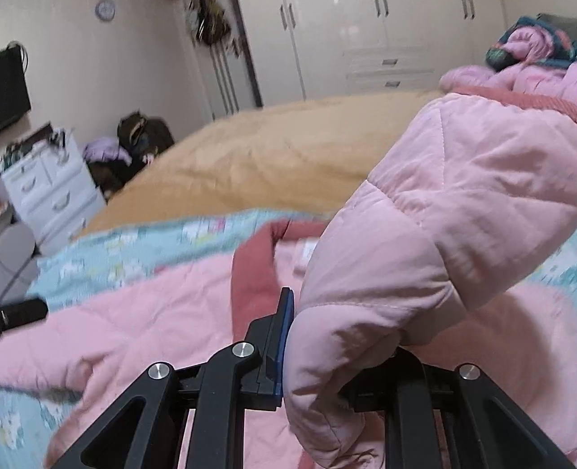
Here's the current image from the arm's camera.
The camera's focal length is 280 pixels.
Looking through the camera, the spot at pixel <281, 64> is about 210.6 centimetres away.
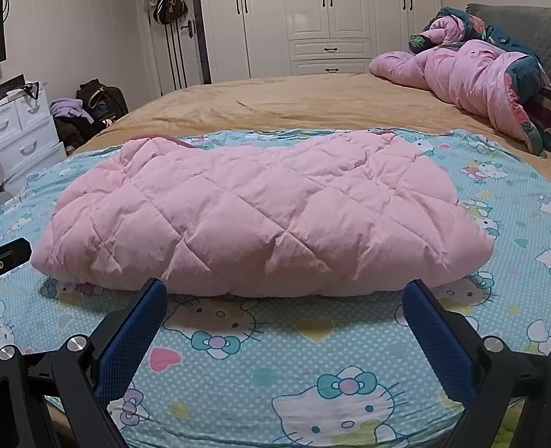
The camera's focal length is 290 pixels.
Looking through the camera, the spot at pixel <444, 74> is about 92.8 centimetres away.
